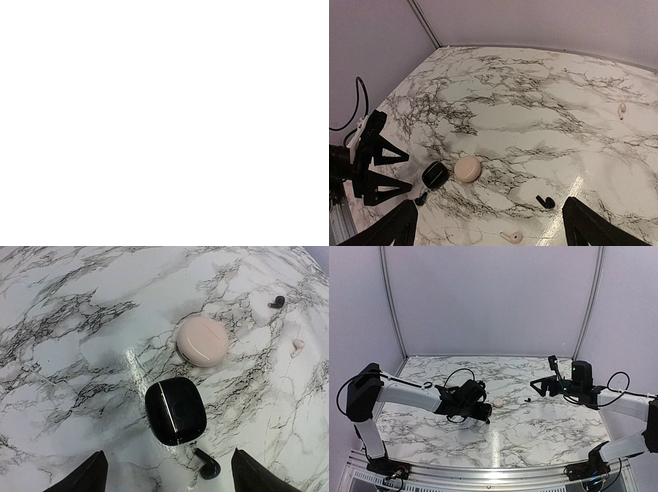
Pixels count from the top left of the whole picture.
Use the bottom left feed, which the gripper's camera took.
How far into the scene is the charging case at (203, 341), counting from the camera?
0.148 metres
What is the distance between the camera and the table at (77, 322)?
0.161 metres
How much larger is the depth of the spot at (142, 292) than that of the spot at (227, 439)?
0.032 metres
Need the farther of the spot at (123, 440) and the spot at (227, 332) from the camera.
The spot at (227, 332)
How far away does the spot at (179, 474) sit from the point where this was shot?
0.134 metres
